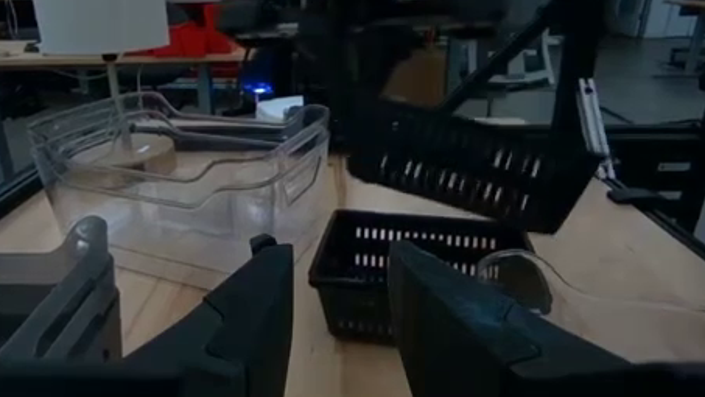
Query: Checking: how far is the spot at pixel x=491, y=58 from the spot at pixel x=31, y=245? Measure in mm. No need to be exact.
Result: about 629 millimetres
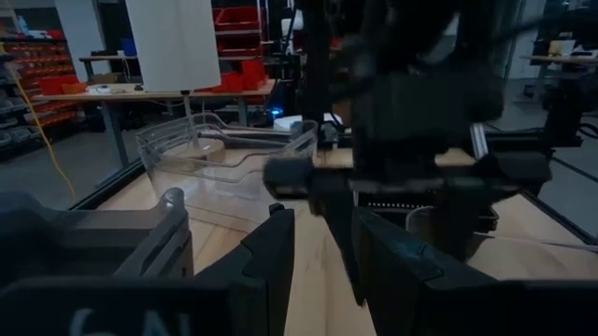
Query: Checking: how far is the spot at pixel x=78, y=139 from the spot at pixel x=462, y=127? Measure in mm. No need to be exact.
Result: about 4474 millimetres
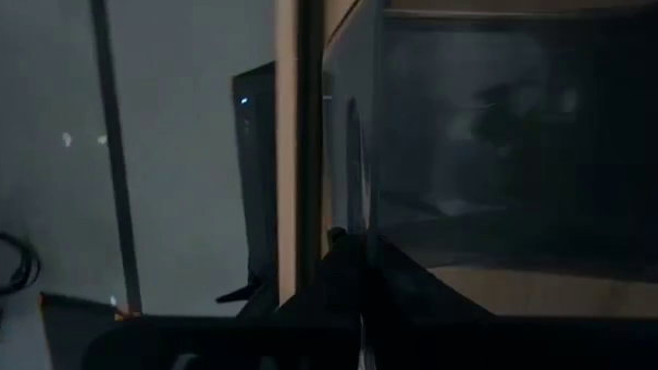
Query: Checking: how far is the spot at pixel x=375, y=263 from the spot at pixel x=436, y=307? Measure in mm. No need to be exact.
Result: about 22 millimetres
